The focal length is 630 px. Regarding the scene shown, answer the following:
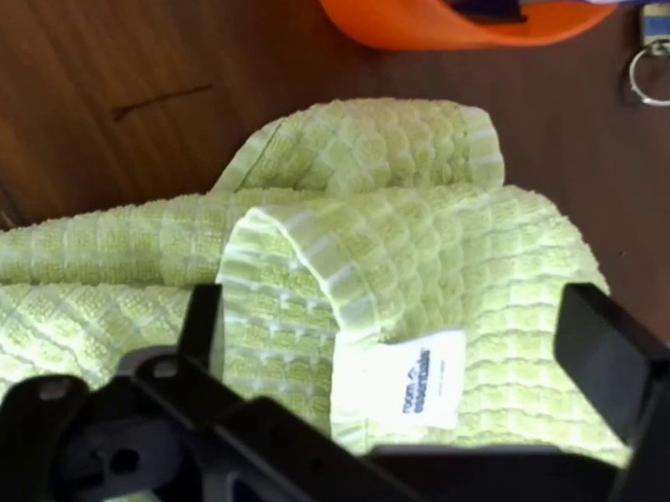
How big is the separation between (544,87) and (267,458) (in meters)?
0.212

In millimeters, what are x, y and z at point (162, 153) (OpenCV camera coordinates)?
(-58, -33, 208)

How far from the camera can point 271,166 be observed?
20.4 centimetres

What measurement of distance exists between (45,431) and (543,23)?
0.136 metres

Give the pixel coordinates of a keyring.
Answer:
(664,102)

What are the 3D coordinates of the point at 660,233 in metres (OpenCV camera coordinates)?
(0.138, -0.008, 0.286)

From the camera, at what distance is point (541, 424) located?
0.197 metres

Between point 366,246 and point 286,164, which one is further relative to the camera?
point 286,164

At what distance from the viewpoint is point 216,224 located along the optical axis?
0.615 feet

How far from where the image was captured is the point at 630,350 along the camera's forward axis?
135 mm

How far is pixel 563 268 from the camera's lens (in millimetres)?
190

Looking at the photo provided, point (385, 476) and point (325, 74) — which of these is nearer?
point (385, 476)

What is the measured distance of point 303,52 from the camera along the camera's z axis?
219 millimetres

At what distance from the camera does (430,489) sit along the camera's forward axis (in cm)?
8.9

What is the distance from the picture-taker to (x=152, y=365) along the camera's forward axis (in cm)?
11.3

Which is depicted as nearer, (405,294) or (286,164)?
(405,294)

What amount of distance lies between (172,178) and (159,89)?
0.030 meters

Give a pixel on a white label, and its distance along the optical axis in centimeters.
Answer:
[421, 379], 17.2 centimeters

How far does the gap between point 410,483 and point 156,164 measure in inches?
5.99
